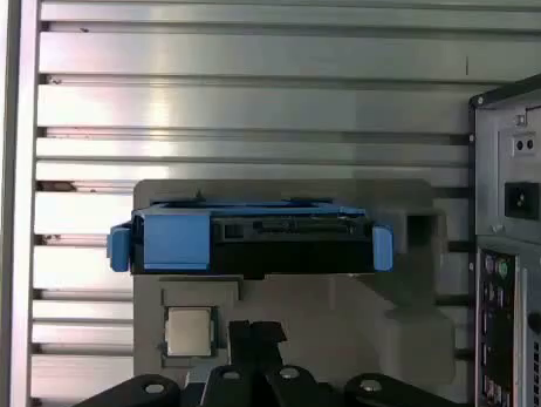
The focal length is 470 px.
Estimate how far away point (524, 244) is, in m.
0.29
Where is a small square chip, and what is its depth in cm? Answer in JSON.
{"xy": [187, 331], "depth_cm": 32.3}
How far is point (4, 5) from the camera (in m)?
0.35
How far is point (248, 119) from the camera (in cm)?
34.7
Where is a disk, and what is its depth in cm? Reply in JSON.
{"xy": [254, 236], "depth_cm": 18.9}
